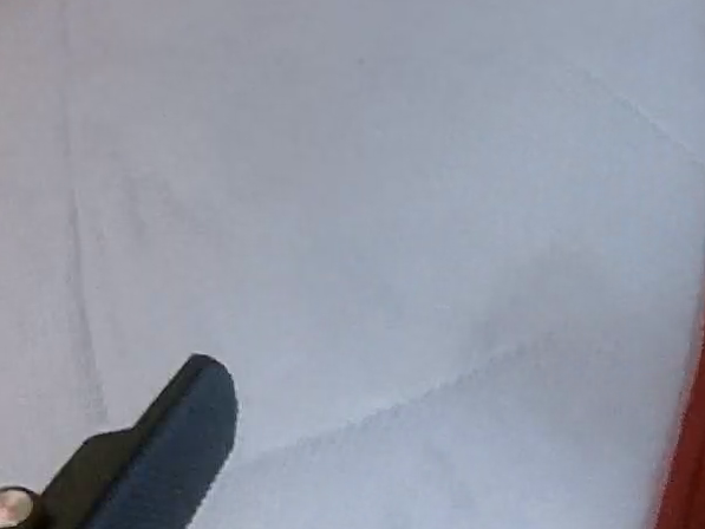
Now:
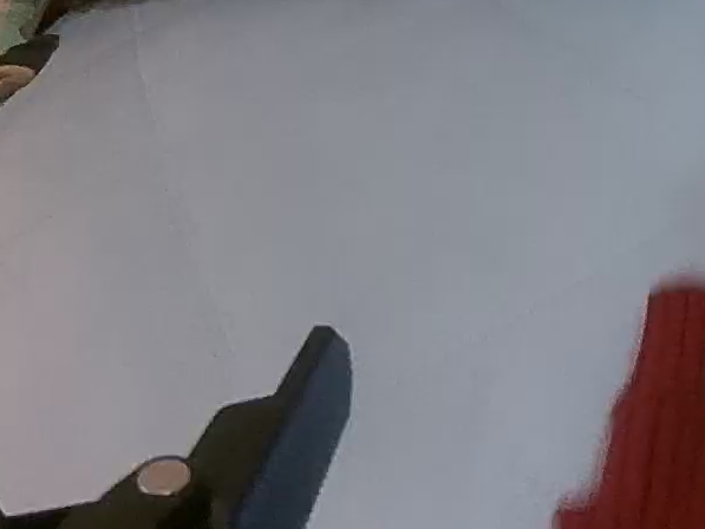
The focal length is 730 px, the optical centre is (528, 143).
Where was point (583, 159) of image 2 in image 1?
out of view
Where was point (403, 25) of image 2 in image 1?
out of view
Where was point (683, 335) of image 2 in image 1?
out of view
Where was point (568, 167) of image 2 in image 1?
out of view
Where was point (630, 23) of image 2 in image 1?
out of view
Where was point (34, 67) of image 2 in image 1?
out of view
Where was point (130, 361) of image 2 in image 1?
out of view
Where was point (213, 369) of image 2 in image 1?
out of view
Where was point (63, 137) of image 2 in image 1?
out of view
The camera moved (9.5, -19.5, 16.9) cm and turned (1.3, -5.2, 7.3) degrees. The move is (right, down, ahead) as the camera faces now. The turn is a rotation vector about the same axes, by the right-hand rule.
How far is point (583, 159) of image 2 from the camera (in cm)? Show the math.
In image 1: out of view, so can't triangulate
Depth ≈ 35.1 cm
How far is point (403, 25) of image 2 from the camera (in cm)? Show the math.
In image 1: out of view, so can't triangulate
Depth ≈ 50.1 cm
